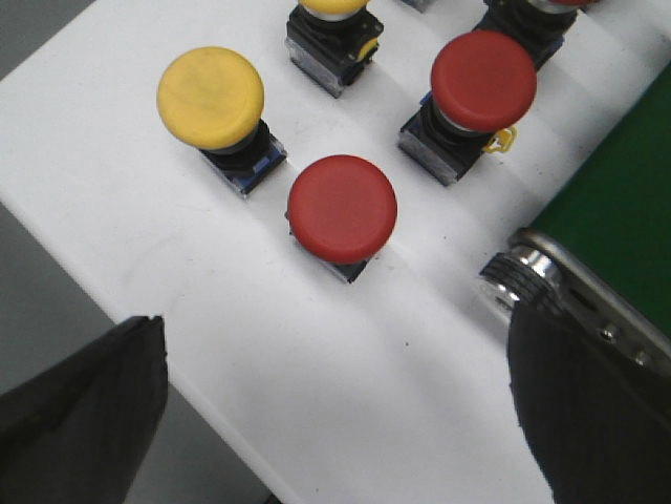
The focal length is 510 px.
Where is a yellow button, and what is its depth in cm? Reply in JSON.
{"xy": [211, 89], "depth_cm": 18.2}
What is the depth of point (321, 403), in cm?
23.3
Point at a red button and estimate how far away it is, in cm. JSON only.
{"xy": [341, 214], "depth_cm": 17.6}
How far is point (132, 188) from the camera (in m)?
0.250
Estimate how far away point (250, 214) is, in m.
0.249
